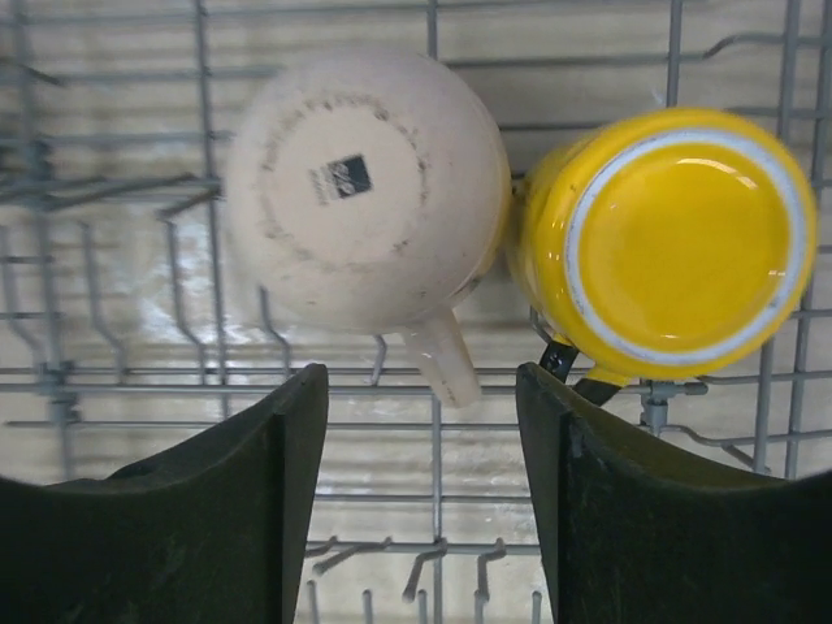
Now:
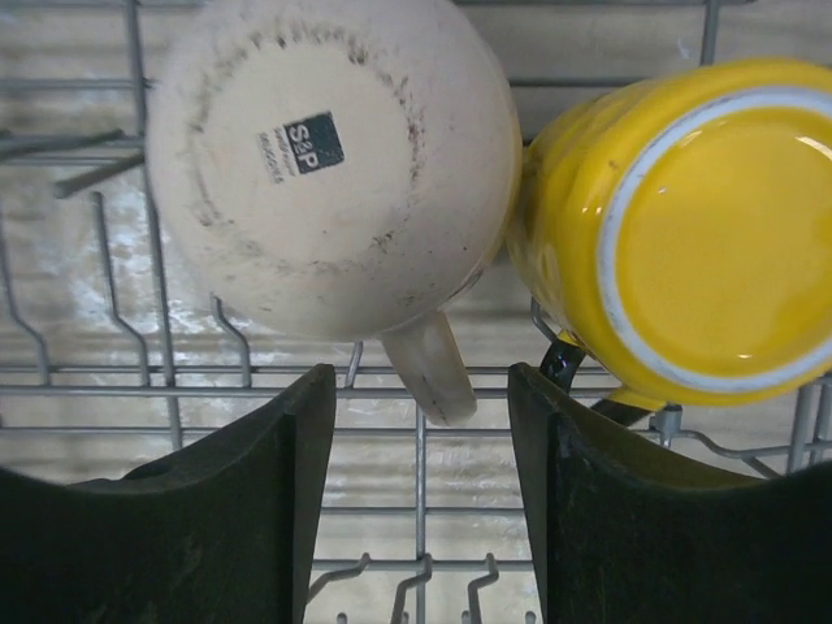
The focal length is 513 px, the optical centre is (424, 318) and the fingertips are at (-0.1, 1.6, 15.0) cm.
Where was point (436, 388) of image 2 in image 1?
[446, 372]
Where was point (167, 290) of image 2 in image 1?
[222, 305]
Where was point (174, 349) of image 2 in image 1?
[225, 355]
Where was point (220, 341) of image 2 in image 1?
[263, 350]
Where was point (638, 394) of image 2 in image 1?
[607, 370]
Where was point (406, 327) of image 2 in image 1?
[420, 318]
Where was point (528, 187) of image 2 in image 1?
[518, 209]
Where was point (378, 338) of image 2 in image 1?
[399, 332]
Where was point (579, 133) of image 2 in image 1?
[552, 165]
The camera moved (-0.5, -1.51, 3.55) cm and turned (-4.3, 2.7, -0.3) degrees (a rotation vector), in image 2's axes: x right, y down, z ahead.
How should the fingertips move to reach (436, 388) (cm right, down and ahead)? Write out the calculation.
Match in image 1: (446, 372)
Lens distortion: small
Without the rotation = (446, 372) rotated by (4.3, -2.7, 0.3) degrees = (422, 333)
Shift in y = 333 - 388 = -55 px
Pixels from centre = 333 - 318 = 15 px
Depth = (focal length · move down - pixels from centre · move ahead) / shift = (513 · (-1.51) - 15 · 3.55) / (-55) = (-774.63 - 53.25) / (-55) = -827.88 / (-55) = 15.1 cm
Right of the camera = (x - centre x) · depth / focal length = (436 - 424) · 15.1 / 513 = 0.4 cm
Down from the camera = (y - centre y) · depth / focal length = (388 - 318) · 15.1 / 513 = 2.1 cm
From the fingertips = (right, down, depth) - fingertips = (0.4, 2.1, 15.1) - (-0.1, 1.6, 15.0) = (0.5, 0.5, 0.1) cm
If I closed now, would that point be between the fingertips? yes
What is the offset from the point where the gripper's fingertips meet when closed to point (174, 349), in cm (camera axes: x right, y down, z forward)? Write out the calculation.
Match in image 1: (225, 355)
Lens distortion: small
Without the rotation = (225, 355) rotated by (4.3, -2.7, 0.3) degrees = (197, 316)
Shift in y = 316 - 349 = -33 px
Pixels from centre = 316 - 318 = -2 px
Depth = (focal length · move down - pixels from centre · move ahead) / shift = (513 · (-1.51) - (-2) · 3.55) / (-33) = (-774.63 - (-7.1)) / (-33) = -767.53 / (-33) = 23.3 cm
Right of the camera = (x - centre x) · depth / focal length = (174 - 424) · 23.3 / 513 = -11.4 cm
Down from the camera = (y - centre y) · depth / focal length = (349 - 318) · 23.3 / 513 = 1.4 cm
From the fingertips = (right, down, depth) - fingertips = (-11.4, 1.4, 23.3) - (-0.1, 1.6, 15.0) = (-11.3, -0.2, 8.3) cm
If I closed now, would that point be between the fingertips? no
